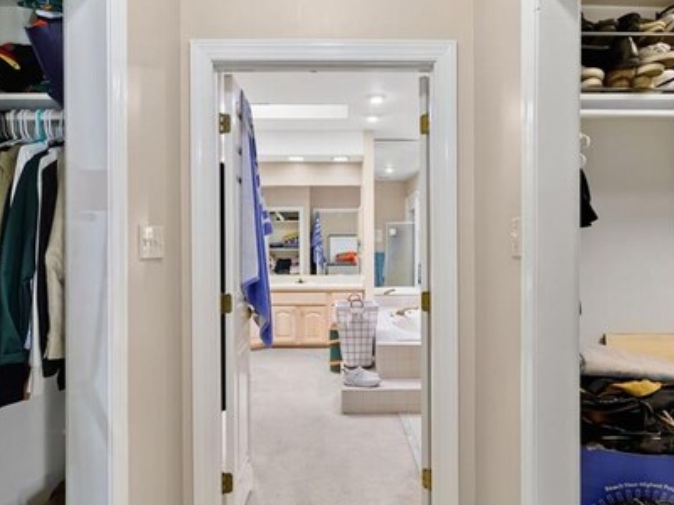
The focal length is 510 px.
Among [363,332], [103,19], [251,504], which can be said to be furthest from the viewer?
[363,332]

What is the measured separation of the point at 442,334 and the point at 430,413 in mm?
380

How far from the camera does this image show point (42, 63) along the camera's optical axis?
1631 millimetres

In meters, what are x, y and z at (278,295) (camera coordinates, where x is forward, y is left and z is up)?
(6.16, 0.69, -0.51)

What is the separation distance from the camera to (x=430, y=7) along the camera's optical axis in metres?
2.15

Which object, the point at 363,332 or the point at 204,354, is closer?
the point at 204,354

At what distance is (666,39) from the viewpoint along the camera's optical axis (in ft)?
5.92

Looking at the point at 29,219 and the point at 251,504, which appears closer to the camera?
the point at 29,219

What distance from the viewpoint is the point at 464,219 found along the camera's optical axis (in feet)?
7.07

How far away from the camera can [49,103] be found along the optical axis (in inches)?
70.4

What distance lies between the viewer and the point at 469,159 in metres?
2.13

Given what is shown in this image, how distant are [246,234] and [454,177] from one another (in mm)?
1037

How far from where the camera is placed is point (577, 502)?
4.91 feet

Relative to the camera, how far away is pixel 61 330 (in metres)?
1.59

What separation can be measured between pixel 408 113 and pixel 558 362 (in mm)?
3784

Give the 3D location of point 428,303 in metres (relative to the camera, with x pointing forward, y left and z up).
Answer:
(2.22, -0.41, -0.22)

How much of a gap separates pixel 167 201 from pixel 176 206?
88 mm

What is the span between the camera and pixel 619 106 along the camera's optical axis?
177 cm

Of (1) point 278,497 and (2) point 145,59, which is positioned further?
(1) point 278,497

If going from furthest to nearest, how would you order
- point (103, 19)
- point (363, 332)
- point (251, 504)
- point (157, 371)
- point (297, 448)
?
1. point (363, 332)
2. point (297, 448)
3. point (251, 504)
4. point (157, 371)
5. point (103, 19)

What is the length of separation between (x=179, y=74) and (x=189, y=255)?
0.76 m

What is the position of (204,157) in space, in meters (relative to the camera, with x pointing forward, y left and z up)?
(2.15, 0.55, 0.40)

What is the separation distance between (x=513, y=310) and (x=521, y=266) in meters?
0.18
